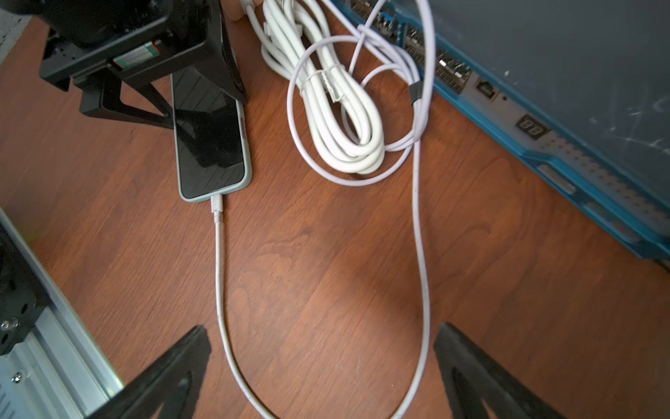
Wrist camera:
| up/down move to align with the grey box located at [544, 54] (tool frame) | 0.101 meters up |
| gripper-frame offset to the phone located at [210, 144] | 0.115 meters left; 0.037 meters up; 0.165 meters forward |
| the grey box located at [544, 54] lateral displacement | 0.128 meters right |
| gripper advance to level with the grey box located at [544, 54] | 0.100 meters |
